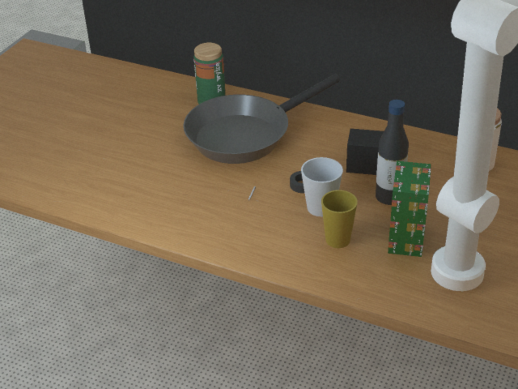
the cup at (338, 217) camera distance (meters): 1.7
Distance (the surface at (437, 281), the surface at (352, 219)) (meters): 0.2
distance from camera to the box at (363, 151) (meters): 1.9
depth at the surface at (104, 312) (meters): 2.9
